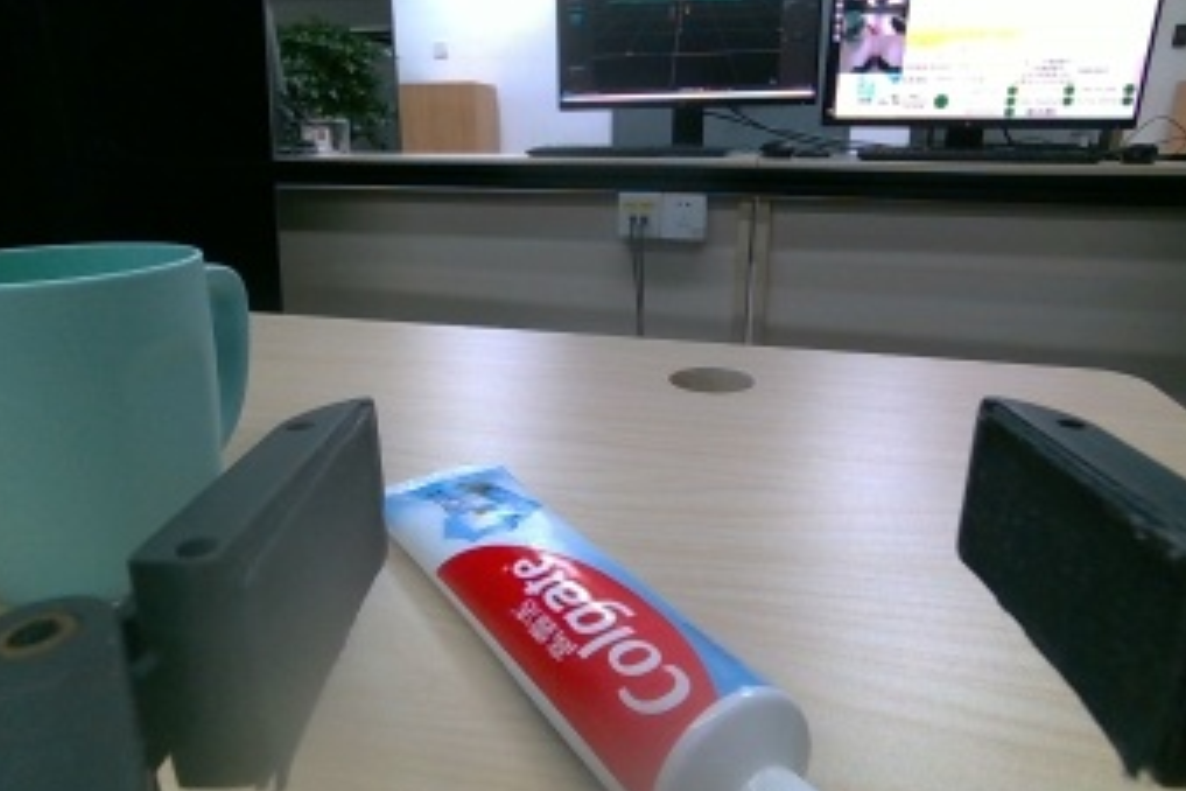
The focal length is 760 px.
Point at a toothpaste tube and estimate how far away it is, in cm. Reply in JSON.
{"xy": [687, 733], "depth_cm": 13.6}
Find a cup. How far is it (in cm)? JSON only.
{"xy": [64, 348], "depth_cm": 20.1}
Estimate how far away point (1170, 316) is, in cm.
126.5
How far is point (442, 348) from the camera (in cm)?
51.0
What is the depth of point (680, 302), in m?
1.487
